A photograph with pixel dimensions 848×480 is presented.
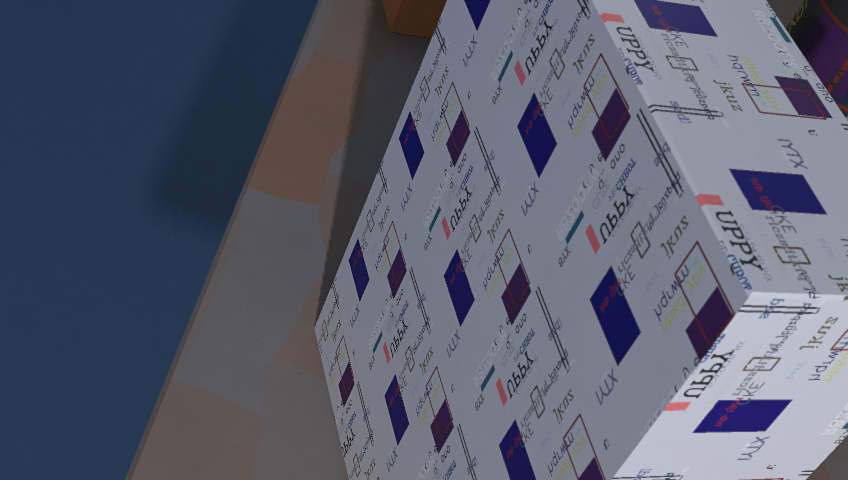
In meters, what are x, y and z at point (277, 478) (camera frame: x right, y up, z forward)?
(-0.051, -0.082, 0.427)

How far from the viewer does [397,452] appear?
39.5cm

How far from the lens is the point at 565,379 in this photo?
299 mm

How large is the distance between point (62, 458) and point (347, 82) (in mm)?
699

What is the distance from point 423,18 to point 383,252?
0.247 m

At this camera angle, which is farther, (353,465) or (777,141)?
(353,465)

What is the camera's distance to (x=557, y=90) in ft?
1.013

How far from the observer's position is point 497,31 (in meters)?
0.342

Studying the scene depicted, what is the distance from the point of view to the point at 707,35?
0.300 m

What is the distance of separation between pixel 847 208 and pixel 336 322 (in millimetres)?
228

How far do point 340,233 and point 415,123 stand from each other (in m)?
0.137

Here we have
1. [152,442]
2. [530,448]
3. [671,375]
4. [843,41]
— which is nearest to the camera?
[671,375]

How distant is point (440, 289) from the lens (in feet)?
1.213

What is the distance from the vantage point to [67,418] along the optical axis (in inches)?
46.90

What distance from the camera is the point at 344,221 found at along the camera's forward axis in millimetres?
528

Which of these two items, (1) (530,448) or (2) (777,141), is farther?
(1) (530,448)

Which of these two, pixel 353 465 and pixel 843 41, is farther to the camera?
pixel 843 41

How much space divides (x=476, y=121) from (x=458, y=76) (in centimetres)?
2.0

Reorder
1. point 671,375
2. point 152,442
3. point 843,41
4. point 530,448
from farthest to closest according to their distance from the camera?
1. point 843,41
2. point 152,442
3. point 530,448
4. point 671,375

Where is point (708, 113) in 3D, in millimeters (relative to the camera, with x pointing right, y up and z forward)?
(63, 28, 275)

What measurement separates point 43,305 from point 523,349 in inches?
41.08

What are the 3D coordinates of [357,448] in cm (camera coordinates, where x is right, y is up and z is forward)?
(-2.3, -7.2, 42.9)

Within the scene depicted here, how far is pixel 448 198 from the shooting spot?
36.7 centimetres
